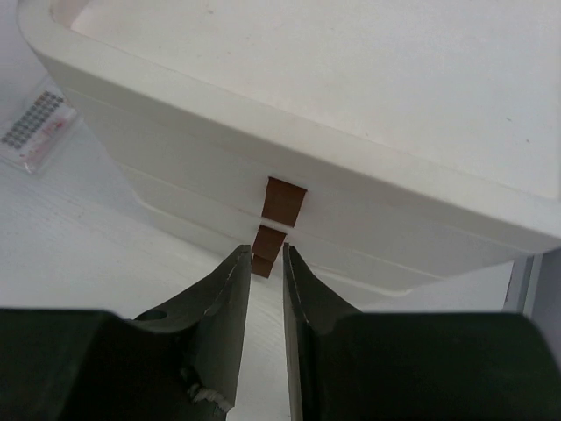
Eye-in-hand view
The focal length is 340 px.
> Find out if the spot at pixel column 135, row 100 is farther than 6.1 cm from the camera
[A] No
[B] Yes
B
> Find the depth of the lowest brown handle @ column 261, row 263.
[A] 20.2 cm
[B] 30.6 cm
B
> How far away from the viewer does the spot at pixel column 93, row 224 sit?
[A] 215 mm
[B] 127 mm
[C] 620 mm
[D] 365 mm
D
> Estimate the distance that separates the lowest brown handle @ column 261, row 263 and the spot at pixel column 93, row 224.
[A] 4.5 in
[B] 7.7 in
B
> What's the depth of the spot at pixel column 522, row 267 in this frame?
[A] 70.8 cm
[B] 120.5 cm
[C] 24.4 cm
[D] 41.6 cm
D
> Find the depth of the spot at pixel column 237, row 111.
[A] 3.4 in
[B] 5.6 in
B
